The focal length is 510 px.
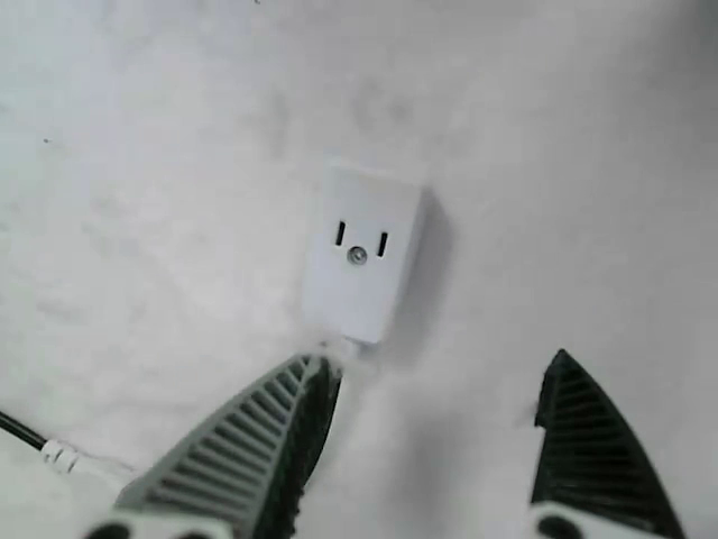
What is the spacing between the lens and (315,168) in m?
0.162

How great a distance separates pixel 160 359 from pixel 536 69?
158 mm

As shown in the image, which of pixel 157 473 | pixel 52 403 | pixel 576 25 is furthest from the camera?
pixel 52 403

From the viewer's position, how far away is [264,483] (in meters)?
0.090

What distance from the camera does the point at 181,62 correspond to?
0.531ft

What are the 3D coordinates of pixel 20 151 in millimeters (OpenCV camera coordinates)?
(-114, -39, 178)

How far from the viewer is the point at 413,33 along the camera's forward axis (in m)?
0.146

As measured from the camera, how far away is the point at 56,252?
0.185 meters

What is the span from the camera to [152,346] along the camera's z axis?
187mm

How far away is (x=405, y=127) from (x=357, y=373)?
3.27 inches

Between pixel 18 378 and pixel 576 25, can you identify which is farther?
pixel 18 378

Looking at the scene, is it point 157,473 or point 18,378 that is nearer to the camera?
point 157,473

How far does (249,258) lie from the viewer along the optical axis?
0.173m

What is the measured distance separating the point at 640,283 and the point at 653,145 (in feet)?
0.132

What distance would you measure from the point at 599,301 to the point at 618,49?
0.072 m

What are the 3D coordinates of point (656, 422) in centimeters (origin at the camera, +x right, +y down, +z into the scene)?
(9.8, 5.0, 16.2)

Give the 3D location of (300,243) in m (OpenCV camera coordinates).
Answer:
(-0.016, -0.007, 0.169)

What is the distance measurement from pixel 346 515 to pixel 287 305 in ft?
0.264

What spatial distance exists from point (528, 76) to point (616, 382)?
9.7 cm

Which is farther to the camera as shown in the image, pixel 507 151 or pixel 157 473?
pixel 507 151

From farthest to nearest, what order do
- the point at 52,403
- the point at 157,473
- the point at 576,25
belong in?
the point at 52,403 > the point at 576,25 > the point at 157,473

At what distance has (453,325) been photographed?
166 millimetres

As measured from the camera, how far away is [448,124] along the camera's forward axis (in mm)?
152
